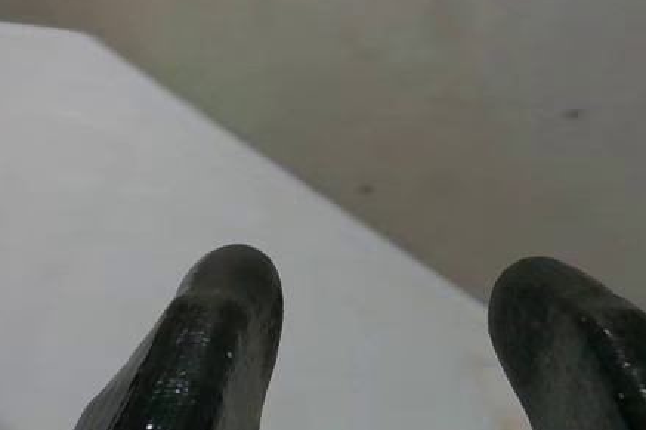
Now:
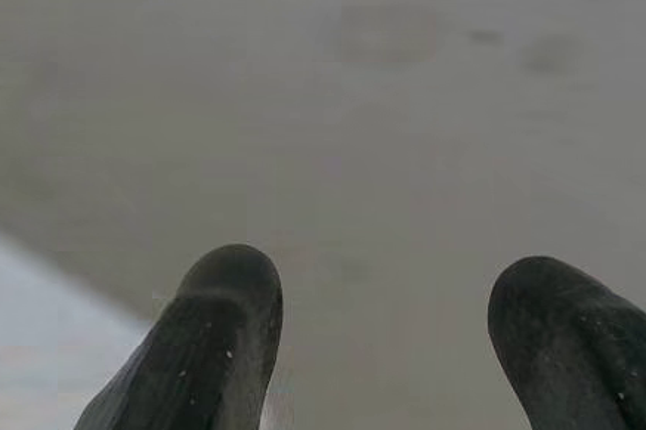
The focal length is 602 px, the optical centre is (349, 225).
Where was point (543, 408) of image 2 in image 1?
on the gripper
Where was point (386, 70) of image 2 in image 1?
out of view
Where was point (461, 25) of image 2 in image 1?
out of view
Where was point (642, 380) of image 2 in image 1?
on the gripper
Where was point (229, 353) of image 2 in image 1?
on the gripper
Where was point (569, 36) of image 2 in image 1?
out of view
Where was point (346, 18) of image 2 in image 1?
out of view
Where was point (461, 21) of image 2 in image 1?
out of view
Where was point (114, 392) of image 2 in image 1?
on the gripper
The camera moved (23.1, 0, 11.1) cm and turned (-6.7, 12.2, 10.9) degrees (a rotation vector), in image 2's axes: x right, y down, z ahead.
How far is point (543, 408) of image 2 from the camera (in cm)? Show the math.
In image 1: it moves with the camera, so can't triangulate
Depth by eye ≈ 8.4 cm
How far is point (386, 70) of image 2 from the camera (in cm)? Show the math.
In image 1: out of view, so can't triangulate
Depth by eye ≈ 38.0 cm
